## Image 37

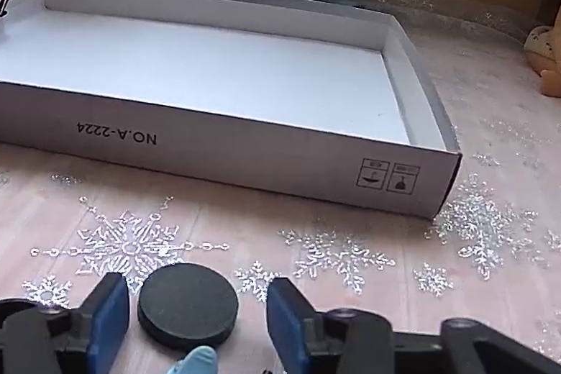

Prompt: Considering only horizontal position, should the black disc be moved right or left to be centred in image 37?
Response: right

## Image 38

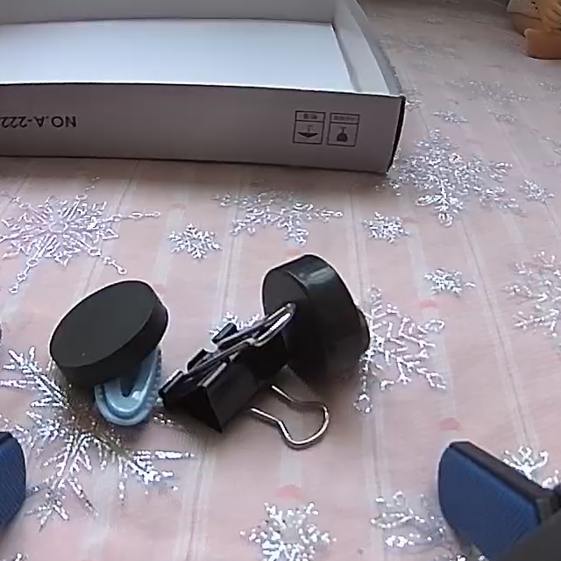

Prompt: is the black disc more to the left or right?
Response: left

